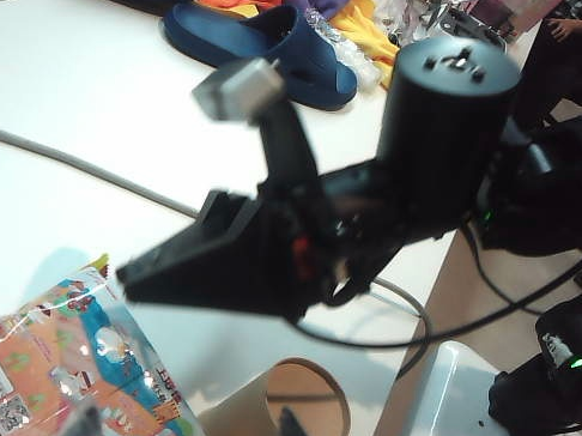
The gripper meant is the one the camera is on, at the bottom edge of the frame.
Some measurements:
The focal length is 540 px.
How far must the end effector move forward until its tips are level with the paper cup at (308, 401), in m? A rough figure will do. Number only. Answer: 0.15
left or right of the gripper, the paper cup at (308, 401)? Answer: right
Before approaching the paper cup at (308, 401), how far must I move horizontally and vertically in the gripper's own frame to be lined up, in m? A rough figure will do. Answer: 0.05 to the right; 0.16 down
